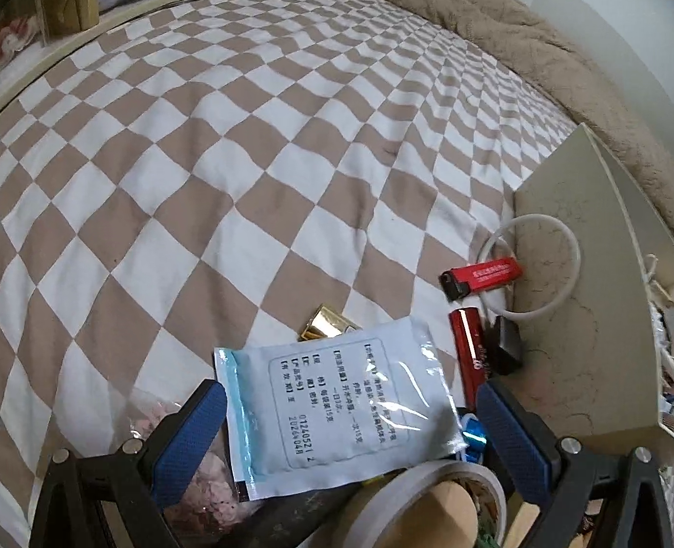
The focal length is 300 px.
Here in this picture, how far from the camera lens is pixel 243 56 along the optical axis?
0.228m

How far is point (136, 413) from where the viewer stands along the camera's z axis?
3.80 inches

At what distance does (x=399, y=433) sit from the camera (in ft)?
0.347

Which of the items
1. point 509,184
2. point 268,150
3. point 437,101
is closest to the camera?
point 268,150

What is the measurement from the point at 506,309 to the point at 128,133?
298mm

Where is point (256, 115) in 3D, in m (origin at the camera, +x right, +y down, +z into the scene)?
(-0.060, -0.117, 0.194)

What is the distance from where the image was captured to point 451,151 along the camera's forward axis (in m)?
0.266

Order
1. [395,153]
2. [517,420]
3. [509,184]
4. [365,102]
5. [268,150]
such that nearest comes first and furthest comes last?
1. [517,420]
2. [268,150]
3. [395,153]
4. [365,102]
5. [509,184]

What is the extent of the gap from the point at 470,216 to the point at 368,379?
0.158 meters

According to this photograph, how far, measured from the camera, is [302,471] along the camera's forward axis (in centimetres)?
9.8

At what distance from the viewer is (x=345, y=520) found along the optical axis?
8.5 cm

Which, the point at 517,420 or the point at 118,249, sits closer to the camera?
the point at 517,420

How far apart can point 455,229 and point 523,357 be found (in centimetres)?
10.4

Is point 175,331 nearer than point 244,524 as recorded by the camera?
No

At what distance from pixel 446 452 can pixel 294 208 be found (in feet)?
0.487

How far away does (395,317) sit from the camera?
16.1 cm

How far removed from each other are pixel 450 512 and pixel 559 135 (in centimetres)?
63.6

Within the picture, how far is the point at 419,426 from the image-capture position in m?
0.108

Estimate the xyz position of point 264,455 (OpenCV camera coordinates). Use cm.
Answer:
(-3.0, 7.1, 10.1)

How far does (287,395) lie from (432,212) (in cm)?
16.1

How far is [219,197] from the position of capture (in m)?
0.155

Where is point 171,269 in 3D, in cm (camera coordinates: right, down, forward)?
(-8.0, -0.3, 13.0)

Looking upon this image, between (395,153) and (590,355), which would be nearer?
(590,355)
